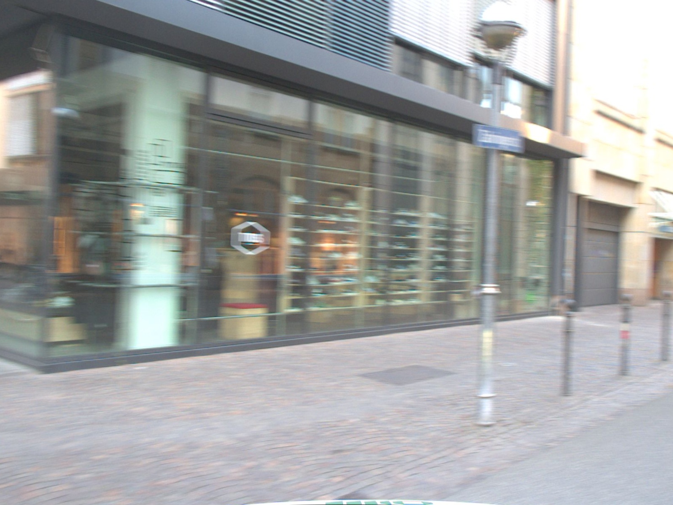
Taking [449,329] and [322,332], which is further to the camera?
[449,329]

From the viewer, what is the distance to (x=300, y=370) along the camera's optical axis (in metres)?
8.23

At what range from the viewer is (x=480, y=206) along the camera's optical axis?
1475 centimetres

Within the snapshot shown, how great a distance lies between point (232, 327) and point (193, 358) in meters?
1.57

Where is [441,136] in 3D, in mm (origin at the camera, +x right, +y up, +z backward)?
(2150, 2240, -13800)

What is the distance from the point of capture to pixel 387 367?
8619mm

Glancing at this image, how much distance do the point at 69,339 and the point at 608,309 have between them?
1494 centimetres

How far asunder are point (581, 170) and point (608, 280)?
534 cm

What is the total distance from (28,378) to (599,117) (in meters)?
16.9

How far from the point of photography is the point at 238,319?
10.0m

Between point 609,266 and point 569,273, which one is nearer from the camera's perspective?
point 569,273

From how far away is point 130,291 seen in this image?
893 cm

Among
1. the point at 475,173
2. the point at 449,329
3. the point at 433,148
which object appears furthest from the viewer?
the point at 475,173

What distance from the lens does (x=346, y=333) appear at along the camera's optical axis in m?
11.2

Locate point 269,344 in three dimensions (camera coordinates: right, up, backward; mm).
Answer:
(-972, -1276, -9933)

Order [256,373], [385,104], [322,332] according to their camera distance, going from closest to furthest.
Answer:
[256,373], [322,332], [385,104]

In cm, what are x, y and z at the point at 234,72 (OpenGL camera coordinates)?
(-141, 237, -941)

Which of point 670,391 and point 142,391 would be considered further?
point 670,391

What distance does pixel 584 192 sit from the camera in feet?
62.1

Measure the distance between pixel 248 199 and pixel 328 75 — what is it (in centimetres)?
906

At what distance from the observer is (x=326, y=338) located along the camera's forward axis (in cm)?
1079

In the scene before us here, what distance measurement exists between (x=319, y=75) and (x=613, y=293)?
1582 cm

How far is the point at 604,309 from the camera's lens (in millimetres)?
19019
